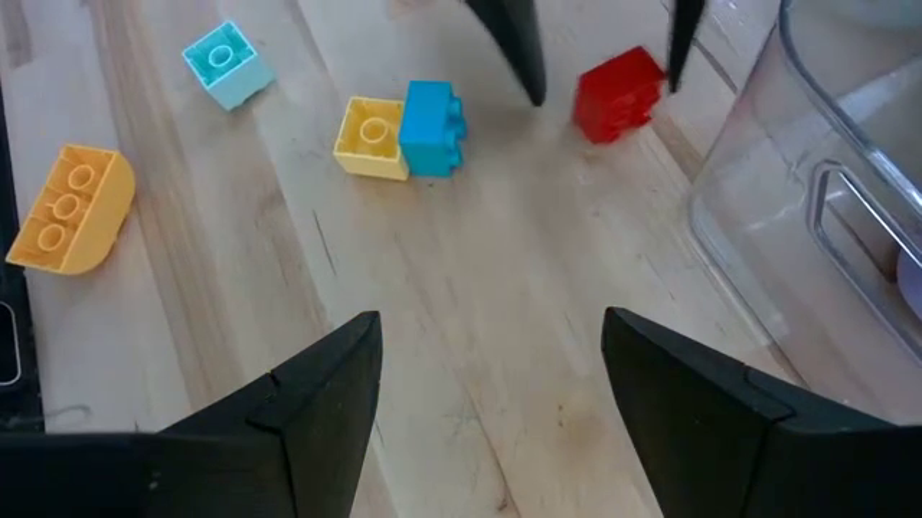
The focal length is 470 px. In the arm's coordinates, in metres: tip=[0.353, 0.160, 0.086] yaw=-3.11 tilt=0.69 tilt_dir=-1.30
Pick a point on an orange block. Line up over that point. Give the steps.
Orange block: pixel (68, 210)
Where the gripper would land: (526, 370)
Gap right in the image ≈ -0.218 m
Gap up in the image ≈ 0.075 m
Image right, in the arm's axes = (cos(yaw), sin(yaw)) = (cos(-3.11), sin(-3.11)) = (-1.000, -0.032)
Image up, in the arm's axes = (-sin(yaw), cos(yaw)) = (0.032, -1.000)
Move = gap right × image right + gap up × image up = -0.218 × (-1.000, -0.032) + 0.075 × (0.032, -1.000) = (0.220, -0.068) m
Target = tip + move = (0.353, 0.160) + (0.220, -0.068) = (0.573, 0.092) m
Distance to move = √(0.220² + (-0.068)²) = 0.230 m
Lined up before moving (within 0.02 m)? 0.230 ≥ 0.02, so no
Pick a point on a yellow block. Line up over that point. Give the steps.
Yellow block: pixel (369, 137)
Where the gripper would land: (526, 370)
Gap right in the image ≈ -0.067 m
Gap up in the image ≈ 0.104 m
Image right, in the arm's axes = (cos(yaw), sin(yaw)) = (cos(-3.11), sin(-3.11)) = (-1.000, -0.032)
Image up, in the arm's axes = (-sin(yaw), cos(yaw)) = (0.032, -1.000)
Move = gap right × image right + gap up × image up = -0.067 × (-1.000, -0.032) + 0.104 × (0.032, -1.000) = (0.070, -0.102) m
Target = tip + move = (0.353, 0.160) + (0.070, -0.102) = (0.423, 0.058) m
Distance to move = √(0.070² + (-0.102)²) = 0.124 m
Lined up before moving (within 0.02 m)? 0.124 ≥ 0.02, so no
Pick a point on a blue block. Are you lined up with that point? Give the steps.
Blue block: pixel (430, 127)
Where the gripper would land: (526, 370)
Gap right in the image ≈ -0.035 m
Gap up in the image ≈ 0.100 m
Image right, in the arm's axes = (cos(yaw), sin(yaw)) = (cos(-3.11), sin(-3.11)) = (-1.000, -0.032)
Image up, in the arm's axes = (-sin(yaw), cos(yaw)) = (0.032, -1.000)
Move = gap right × image right + gap up × image up = -0.035 × (-1.000, -0.032) + 0.100 × (0.032, -1.000) = (0.038, -0.099) m
Target = tip + move = (0.353, 0.160) + (0.038, -0.099) = (0.391, 0.061) m
Distance to move = √(0.038² + (-0.099)²) = 0.106 m
Lined up (within 0.02 m)? 0.106 ≥ 0.02, so no
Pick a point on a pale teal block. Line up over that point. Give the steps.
Pale teal block: pixel (226, 64)
Where the gripper would land: (526, 370)
Gap right in the image ≈ -0.144 m
Gap up in the image ≈ 0.153 m
Image right, in the arm's axes = (cos(yaw), sin(yaw)) = (cos(-3.11), sin(-3.11)) = (-1.000, -0.032)
Image up, in the arm's axes = (-sin(yaw), cos(yaw)) = (0.032, -1.000)
Move = gap right × image right + gap up × image up = -0.144 × (-1.000, -0.032) + 0.153 × (0.032, -1.000) = (0.149, -0.148) m
Target = tip + move = (0.353, 0.160) + (0.149, -0.148) = (0.502, 0.012) m
Distance to move = √(0.149² + (-0.148)²) = 0.210 m
Lined up before moving (within 0.02 m)? 0.210 ≥ 0.02, so no
